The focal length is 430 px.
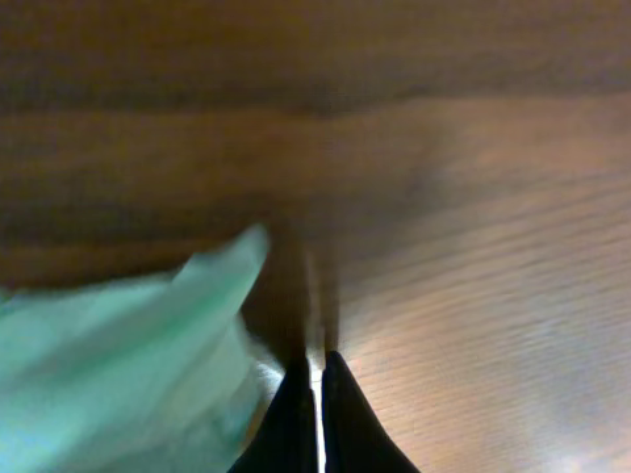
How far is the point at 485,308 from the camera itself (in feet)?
0.335

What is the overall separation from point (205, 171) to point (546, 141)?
0.190 ft

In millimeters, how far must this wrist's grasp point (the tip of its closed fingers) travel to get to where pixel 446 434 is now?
73

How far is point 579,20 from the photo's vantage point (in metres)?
0.062

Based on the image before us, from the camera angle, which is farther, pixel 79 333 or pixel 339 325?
pixel 339 325

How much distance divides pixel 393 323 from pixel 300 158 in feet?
0.160

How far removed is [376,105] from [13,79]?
45 mm

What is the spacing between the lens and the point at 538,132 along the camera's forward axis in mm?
73

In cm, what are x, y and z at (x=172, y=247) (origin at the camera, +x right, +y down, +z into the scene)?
(-2.3, 0.2, 6.7)

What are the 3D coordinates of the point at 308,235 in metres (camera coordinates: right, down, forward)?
(-0.001, 0.000, 0.073)

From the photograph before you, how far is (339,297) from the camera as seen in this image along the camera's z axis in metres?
0.085

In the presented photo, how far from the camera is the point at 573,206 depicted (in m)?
0.088

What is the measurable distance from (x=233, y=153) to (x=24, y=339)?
0.047m

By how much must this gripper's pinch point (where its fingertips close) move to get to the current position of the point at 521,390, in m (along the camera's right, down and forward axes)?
(0.069, 0.015, 0.043)

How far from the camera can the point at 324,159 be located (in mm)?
64

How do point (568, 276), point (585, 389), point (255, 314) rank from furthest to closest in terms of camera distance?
1. point (585, 389)
2. point (568, 276)
3. point (255, 314)

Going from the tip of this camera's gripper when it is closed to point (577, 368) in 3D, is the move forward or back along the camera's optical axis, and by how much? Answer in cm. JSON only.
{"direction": "forward", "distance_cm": 4.4}

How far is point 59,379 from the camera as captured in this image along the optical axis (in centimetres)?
7.4

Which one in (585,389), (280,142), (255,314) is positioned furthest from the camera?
(585,389)

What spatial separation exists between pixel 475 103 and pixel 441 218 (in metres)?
0.022

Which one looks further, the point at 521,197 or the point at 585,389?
the point at 585,389

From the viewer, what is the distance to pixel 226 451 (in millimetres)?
104

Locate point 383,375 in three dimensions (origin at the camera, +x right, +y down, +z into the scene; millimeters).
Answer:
(17, 35, 108)

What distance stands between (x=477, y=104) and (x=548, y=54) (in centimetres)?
1.2

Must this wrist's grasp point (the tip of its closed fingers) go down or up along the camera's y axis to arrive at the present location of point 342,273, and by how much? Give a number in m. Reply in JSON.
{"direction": "up", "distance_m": 0.027}

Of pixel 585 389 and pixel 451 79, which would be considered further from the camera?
pixel 585 389

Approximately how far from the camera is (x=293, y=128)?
6.0cm
